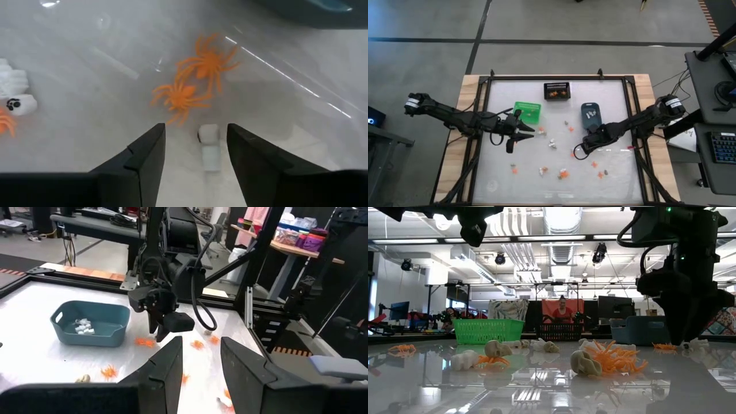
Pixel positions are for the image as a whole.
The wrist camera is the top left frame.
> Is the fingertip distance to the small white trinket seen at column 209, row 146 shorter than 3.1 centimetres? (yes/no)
Yes.
